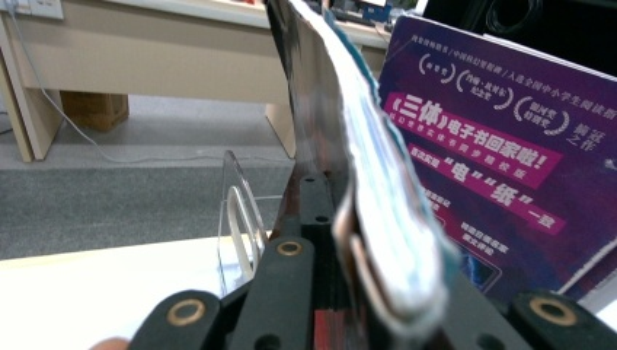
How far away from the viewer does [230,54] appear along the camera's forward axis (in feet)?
4.38

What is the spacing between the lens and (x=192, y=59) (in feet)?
4.25

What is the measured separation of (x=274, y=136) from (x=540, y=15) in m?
1.41

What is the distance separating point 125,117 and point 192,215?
86.5cm

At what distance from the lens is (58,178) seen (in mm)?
1271

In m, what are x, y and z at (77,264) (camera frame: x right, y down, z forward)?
(-0.225, 0.088, 0.307)

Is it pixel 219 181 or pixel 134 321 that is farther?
pixel 219 181

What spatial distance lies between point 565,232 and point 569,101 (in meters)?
0.07

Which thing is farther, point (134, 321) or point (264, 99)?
point (264, 99)

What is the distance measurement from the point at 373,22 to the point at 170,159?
128.5 centimetres

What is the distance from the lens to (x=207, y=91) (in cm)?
140.5

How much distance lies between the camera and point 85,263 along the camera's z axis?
30.9 centimetres

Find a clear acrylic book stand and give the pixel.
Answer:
[240, 219]

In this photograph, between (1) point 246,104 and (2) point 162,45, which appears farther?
(1) point 246,104

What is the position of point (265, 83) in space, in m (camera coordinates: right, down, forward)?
(-0.198, -0.428, 1.480)

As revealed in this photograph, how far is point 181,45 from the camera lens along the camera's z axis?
1.25 m

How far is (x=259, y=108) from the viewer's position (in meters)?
2.28

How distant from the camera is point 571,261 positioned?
16.8 centimetres
